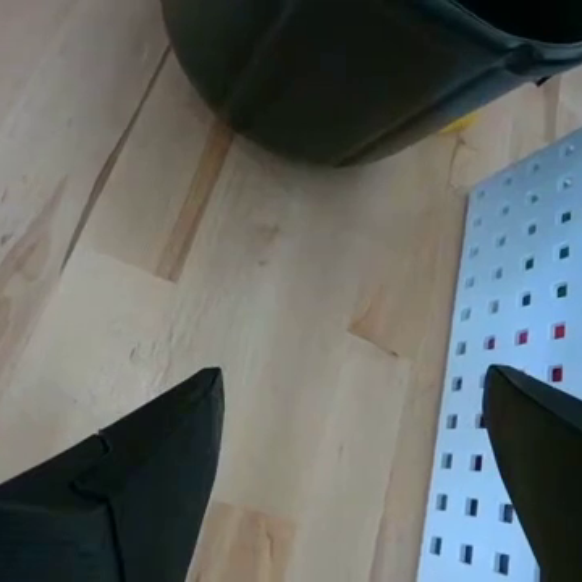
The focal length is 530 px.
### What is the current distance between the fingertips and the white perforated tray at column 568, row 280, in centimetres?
17.0 cm.

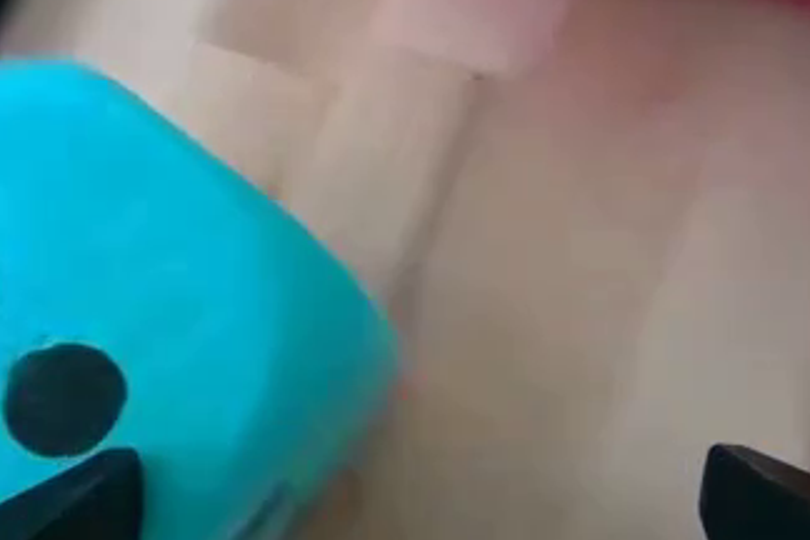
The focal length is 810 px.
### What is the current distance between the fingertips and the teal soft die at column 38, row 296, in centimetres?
5.8 cm.

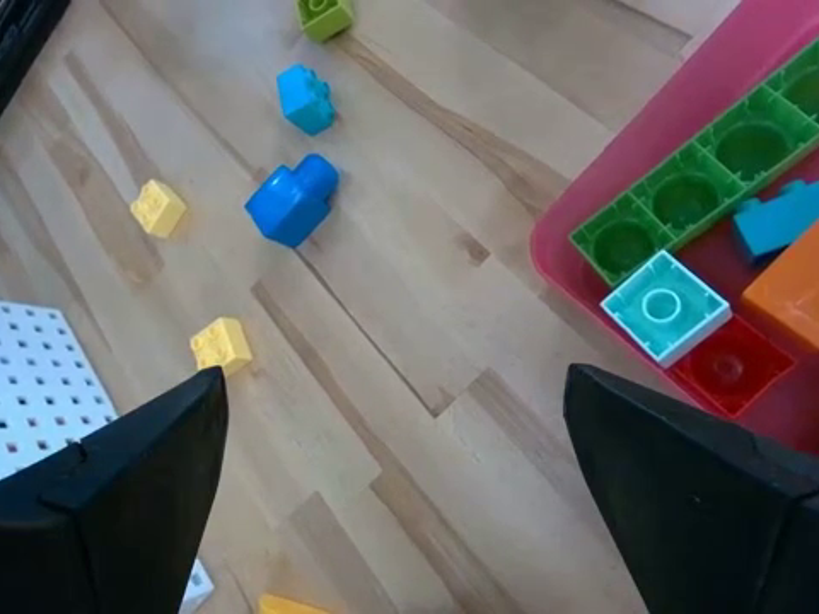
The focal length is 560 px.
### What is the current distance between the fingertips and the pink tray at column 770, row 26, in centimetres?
27.9 cm.

